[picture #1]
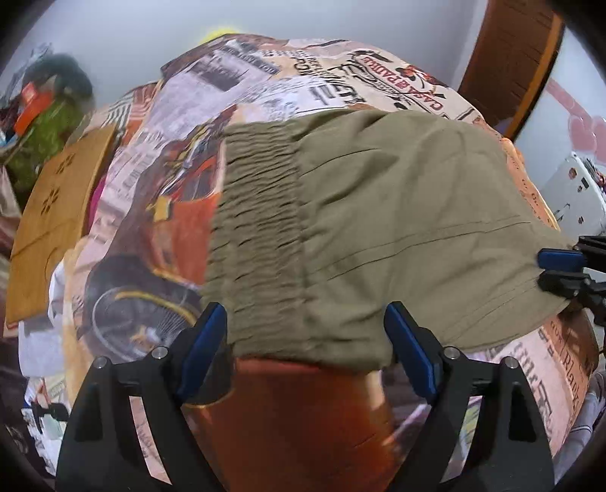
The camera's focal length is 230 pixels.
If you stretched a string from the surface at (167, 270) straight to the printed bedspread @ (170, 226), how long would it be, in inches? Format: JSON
{"answer_in": 1.8}

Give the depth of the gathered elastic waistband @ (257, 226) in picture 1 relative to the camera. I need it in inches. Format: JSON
{"answer_in": 5.5}

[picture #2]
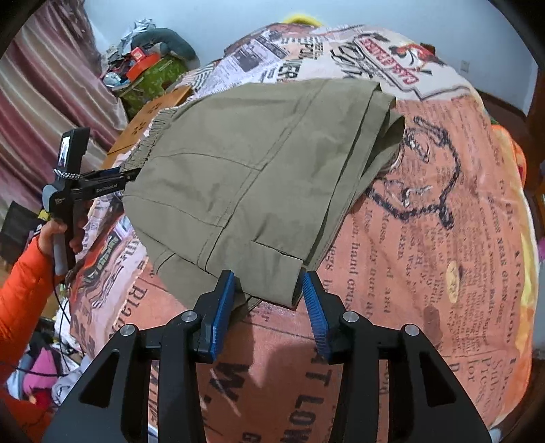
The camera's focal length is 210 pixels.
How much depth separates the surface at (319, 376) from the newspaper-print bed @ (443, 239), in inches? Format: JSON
{"answer_in": 2.6}

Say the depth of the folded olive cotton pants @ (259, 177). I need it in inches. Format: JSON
{"answer_in": 5.8}

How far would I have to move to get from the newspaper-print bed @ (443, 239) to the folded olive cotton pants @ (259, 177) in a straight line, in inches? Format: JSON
{"answer_in": 7.4}

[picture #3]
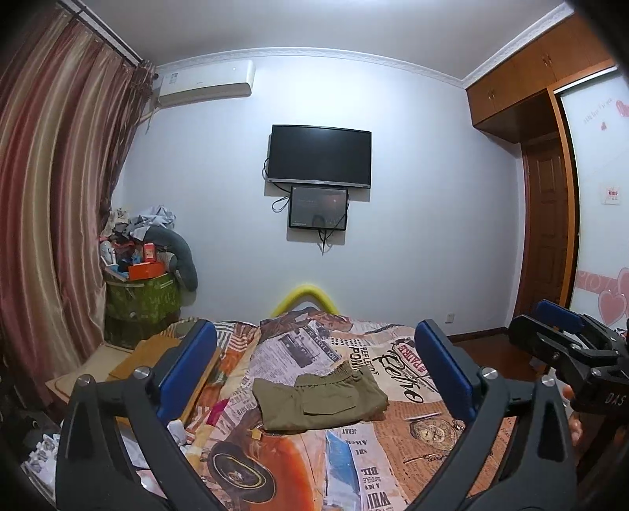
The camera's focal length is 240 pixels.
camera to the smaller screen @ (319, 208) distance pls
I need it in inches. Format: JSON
{"answer_in": 64.0}

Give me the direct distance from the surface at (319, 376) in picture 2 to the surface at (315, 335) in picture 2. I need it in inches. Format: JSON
{"answer_in": 1.3}

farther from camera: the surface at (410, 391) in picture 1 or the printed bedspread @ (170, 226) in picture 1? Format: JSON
{"answer": "printed bedspread @ (170, 226) in picture 1"}

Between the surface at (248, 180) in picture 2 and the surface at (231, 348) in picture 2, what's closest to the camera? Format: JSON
{"answer": "surface at (231, 348) in picture 2"}

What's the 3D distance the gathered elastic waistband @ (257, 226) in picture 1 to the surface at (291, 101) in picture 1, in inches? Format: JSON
{"answer_in": 9.6}

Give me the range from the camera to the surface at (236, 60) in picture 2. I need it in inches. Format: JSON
{"answer_in": 21.5}

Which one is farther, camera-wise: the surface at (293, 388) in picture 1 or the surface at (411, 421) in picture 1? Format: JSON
{"answer": "surface at (293, 388) in picture 1"}

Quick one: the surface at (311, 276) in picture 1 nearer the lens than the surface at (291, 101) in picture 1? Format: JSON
{"answer": true}

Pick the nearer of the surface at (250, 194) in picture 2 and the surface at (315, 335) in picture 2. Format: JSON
{"answer": "surface at (315, 335) in picture 2"}

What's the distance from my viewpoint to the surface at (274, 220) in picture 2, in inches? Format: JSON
{"answer_in": 5.1}

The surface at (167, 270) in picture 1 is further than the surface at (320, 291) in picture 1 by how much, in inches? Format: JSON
{"answer_in": 2.4}

